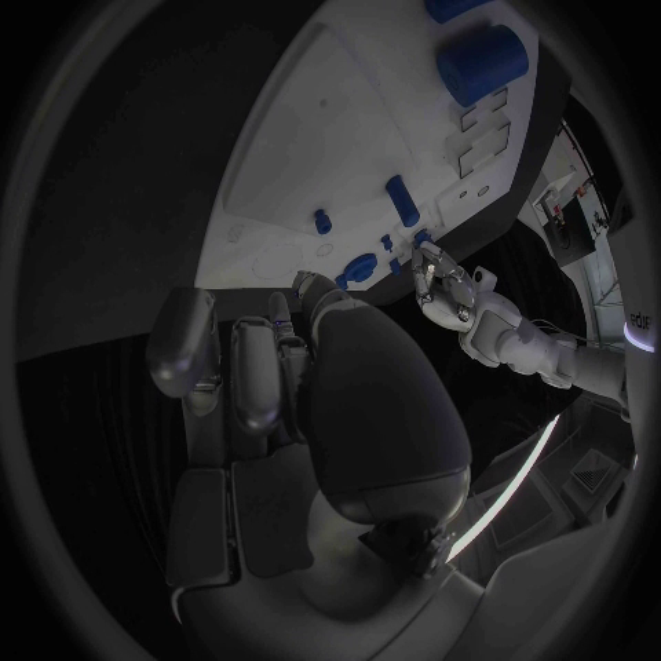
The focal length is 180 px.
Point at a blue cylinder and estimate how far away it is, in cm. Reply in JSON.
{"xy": [409, 214], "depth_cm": 14.0}
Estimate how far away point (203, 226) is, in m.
0.14
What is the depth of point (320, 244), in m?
0.23
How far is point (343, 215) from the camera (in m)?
0.17
